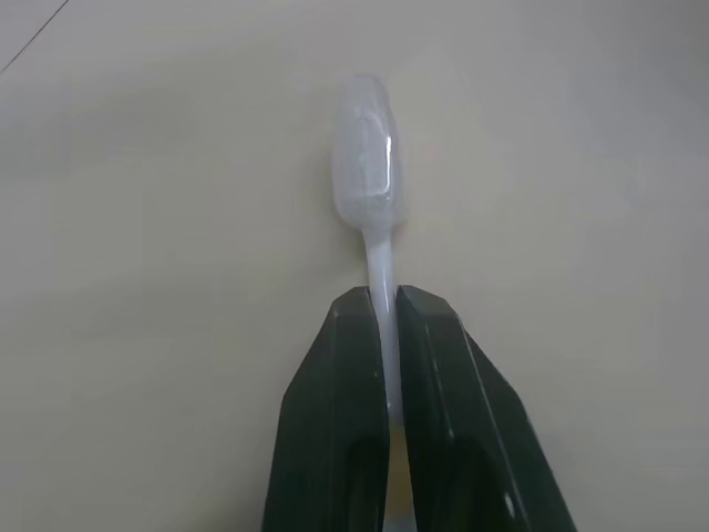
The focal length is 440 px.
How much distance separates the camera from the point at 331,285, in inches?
Close to 4.0 in.
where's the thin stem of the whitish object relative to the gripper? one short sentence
It's between the two dark gripper jaws.
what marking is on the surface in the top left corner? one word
Line
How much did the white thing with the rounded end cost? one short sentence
I can't tell its price from a photo.
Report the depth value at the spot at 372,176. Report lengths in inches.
4.0 in, roughly.
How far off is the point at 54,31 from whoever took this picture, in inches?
6.4 in or so.
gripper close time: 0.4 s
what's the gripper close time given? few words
0.4 s
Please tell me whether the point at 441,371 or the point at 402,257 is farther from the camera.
That would be the point at 402,257.
